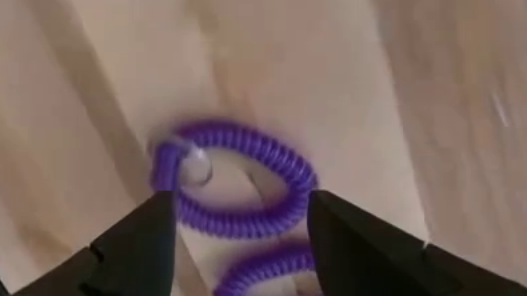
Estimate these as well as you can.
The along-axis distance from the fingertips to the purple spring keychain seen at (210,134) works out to 4.1 centimetres.
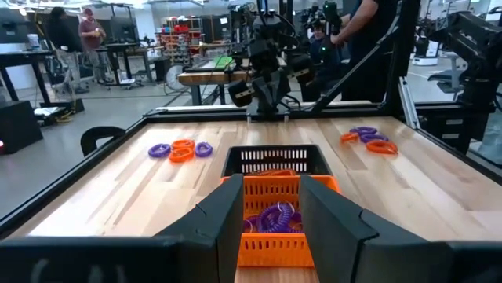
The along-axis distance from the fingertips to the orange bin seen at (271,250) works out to 11.7 centimetres.
